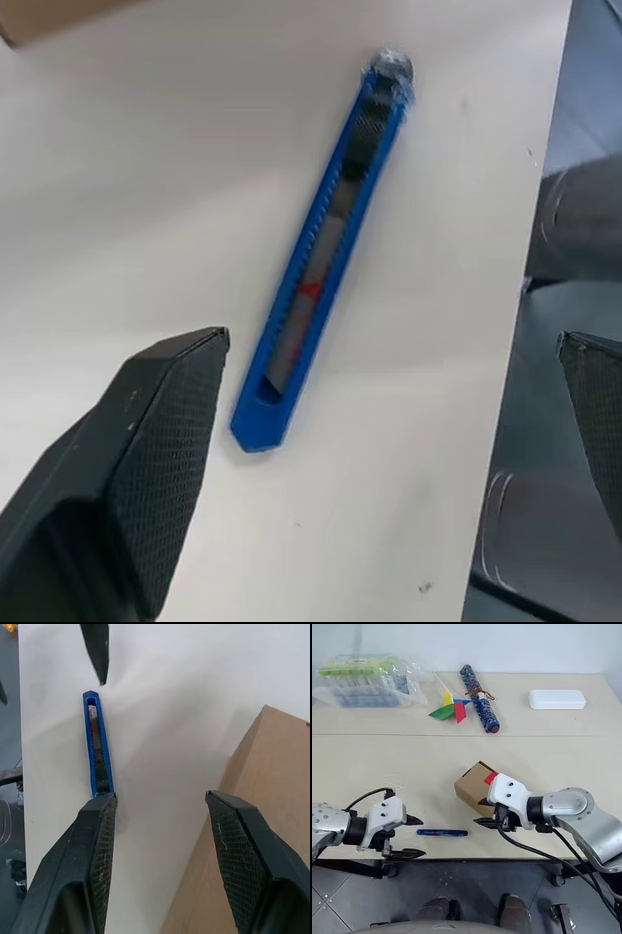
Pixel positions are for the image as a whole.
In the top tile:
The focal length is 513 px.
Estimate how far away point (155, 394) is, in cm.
6.9
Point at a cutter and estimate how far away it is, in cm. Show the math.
Pixel: (328, 252)
Edges: (297, 243), (348, 262)
Apparent span = √((348 - 297)² + (262 - 243)²) = 54 px
Actual span ≈ 1.6 cm
Depth = focal length × actual span / apparent span = 513 × 1.6 / 54 = 15.2 cm
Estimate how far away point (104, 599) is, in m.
0.06
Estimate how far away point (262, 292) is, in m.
0.14
